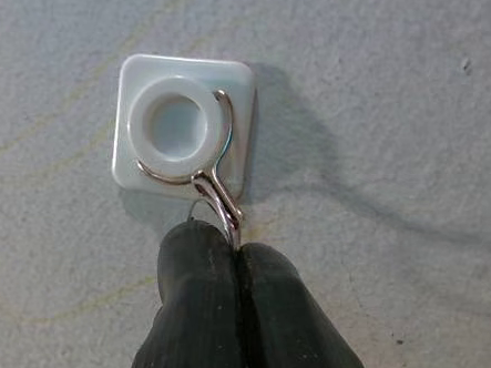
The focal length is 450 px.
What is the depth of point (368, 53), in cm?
12.9
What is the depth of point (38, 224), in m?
0.162
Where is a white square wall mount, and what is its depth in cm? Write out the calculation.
Location: (170, 124)
Opposite edges: (177, 196), (190, 58)
Size in pixels = √((190 - 177)² + (196 - 58)²) = 139 px
Real size ≈ 4.3 cm
Distance = focal length × real size / size in pixels = 450 × 4.3 / 139 = 13.9 cm
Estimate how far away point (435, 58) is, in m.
0.126
